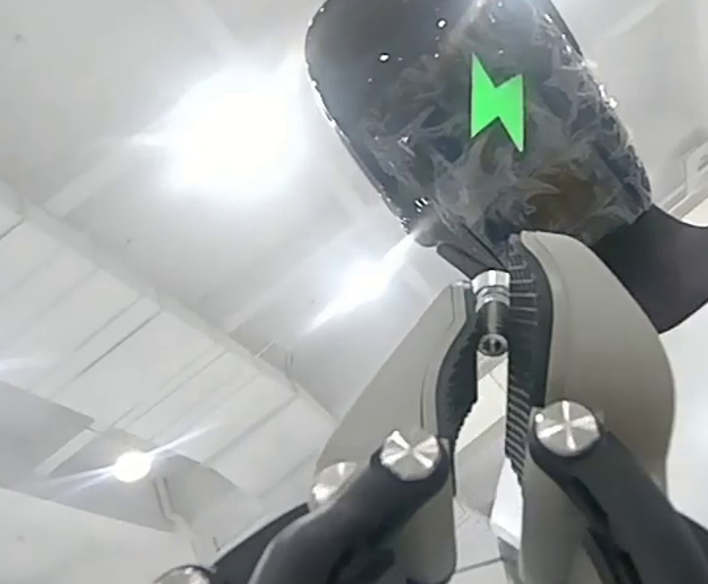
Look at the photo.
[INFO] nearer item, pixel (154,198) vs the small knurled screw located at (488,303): The small knurled screw located at (488,303)
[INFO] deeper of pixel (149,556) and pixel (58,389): Pixel (149,556)
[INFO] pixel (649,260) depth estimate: 1.1 ft
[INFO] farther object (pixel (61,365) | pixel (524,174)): Pixel (61,365)
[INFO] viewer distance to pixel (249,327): 13.3 ft
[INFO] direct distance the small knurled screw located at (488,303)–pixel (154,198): 11.3 ft
